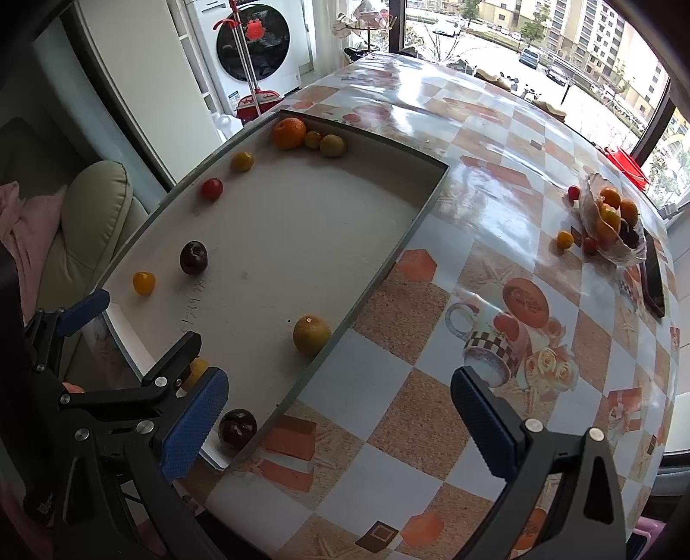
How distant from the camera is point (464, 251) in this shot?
0.676 ft

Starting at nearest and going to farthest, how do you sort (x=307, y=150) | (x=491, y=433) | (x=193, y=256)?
(x=491, y=433) < (x=193, y=256) < (x=307, y=150)

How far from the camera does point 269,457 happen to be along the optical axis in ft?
0.50

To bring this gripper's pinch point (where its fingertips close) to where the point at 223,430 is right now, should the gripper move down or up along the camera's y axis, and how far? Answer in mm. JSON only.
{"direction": "down", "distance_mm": 48}

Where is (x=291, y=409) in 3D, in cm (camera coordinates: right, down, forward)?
(-3.2, 7.9, 16.7)

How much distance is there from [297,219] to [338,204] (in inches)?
1.55

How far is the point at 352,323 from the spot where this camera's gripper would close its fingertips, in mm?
61

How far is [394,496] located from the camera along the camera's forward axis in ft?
0.45

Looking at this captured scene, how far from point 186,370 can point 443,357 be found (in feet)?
0.55

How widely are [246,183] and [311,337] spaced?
0.18 meters

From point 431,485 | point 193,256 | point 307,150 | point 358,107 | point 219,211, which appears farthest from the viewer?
point 358,107

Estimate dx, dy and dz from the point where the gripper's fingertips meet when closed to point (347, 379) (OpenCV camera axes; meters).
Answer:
(0.005, 0.021, 0.045)

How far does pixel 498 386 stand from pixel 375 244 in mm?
149

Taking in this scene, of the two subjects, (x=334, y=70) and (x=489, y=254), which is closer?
(x=489, y=254)

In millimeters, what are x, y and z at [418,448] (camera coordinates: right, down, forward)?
(54, 104, 152)

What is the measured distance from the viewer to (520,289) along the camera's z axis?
190mm

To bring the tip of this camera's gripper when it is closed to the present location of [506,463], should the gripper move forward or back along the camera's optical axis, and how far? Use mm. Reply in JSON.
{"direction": "back", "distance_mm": 71}

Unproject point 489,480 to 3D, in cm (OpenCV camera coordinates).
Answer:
(11.1, 13.7, 13.5)

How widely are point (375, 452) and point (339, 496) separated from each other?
40mm

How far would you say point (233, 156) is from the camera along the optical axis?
9.58 inches

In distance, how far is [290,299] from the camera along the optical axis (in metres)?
0.19

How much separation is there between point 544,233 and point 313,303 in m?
0.24

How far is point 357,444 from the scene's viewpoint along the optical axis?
156 mm

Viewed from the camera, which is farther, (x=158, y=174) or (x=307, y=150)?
(x=158, y=174)

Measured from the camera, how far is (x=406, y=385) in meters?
0.17

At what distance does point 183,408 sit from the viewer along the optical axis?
73 mm

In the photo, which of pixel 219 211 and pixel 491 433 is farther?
pixel 219 211
